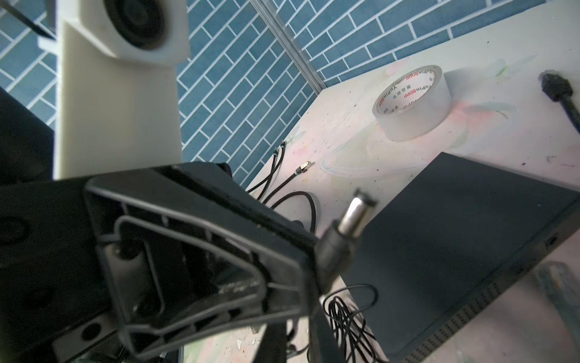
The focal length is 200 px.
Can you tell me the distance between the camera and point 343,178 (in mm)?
343

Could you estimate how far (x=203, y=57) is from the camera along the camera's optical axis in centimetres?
60.1

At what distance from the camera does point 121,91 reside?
77 millimetres

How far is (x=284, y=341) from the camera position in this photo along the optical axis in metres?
0.07

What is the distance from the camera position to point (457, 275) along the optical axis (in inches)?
5.72

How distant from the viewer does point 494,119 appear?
0.22m

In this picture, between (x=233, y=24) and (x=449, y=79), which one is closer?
(x=449, y=79)

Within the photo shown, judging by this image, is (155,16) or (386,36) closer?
(155,16)

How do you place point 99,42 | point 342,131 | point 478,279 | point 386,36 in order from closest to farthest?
point 99,42 < point 478,279 < point 342,131 < point 386,36

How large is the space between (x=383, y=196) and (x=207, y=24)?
669mm

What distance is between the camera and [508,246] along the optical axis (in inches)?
5.33

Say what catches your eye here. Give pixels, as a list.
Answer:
- tape roll (412, 103)

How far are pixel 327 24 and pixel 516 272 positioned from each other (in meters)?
0.63

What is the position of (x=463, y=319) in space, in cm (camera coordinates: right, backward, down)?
(11.7, -14.1, 8.3)

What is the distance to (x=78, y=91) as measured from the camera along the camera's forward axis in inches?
2.69

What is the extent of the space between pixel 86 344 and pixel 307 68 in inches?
31.68

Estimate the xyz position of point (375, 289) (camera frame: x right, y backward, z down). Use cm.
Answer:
(7.0, -17.8, 8.1)

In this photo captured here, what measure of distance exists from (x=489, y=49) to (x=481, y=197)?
0.856ft
